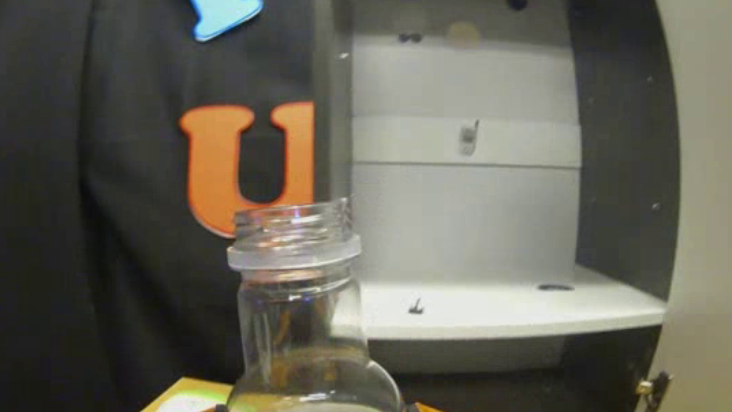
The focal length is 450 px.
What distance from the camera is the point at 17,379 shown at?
1.919 feet

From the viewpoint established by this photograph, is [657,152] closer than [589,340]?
Yes

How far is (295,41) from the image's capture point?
2.645ft

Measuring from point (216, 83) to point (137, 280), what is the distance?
1.586 feet

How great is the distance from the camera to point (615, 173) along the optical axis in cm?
48.8

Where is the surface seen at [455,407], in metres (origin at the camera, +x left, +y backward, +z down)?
(-0.120, -0.500, 0.292)

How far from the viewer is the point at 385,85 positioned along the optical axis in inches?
22.88

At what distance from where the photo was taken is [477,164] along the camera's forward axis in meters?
0.580

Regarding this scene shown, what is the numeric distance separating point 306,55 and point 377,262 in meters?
0.493

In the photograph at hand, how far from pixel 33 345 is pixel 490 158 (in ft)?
2.991

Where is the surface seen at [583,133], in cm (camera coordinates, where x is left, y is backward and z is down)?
(-31.2, -56.2, -11.9)

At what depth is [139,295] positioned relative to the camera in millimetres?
793

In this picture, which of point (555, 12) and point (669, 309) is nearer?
point (669, 309)

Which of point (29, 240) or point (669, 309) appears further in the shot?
point (29, 240)

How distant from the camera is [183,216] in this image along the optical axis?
2.570ft

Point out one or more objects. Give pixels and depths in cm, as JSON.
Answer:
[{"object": "cabinet", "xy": [470, 133], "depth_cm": 57.9}]

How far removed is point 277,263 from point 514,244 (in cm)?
53.3

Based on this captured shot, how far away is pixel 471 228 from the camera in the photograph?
58.3 centimetres
